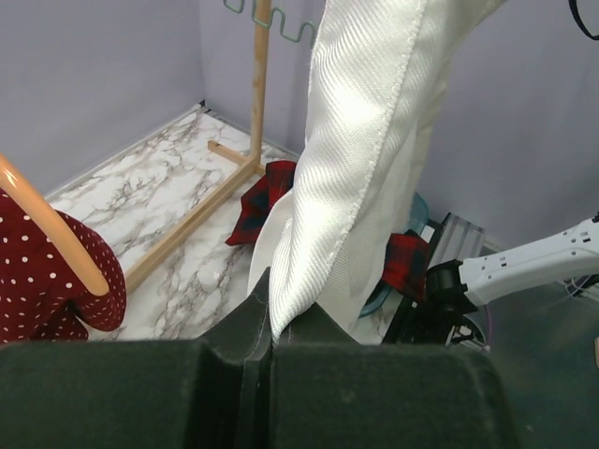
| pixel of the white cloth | (366,140) |
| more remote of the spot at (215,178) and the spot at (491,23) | The spot at (215,178) |
